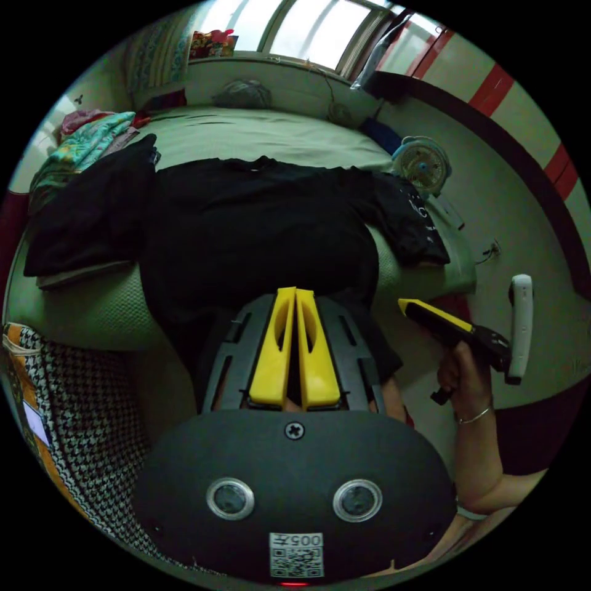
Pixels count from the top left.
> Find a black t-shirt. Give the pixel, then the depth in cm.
<259, 216>, 50.5 cm
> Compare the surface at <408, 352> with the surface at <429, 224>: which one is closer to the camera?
the surface at <429, 224>
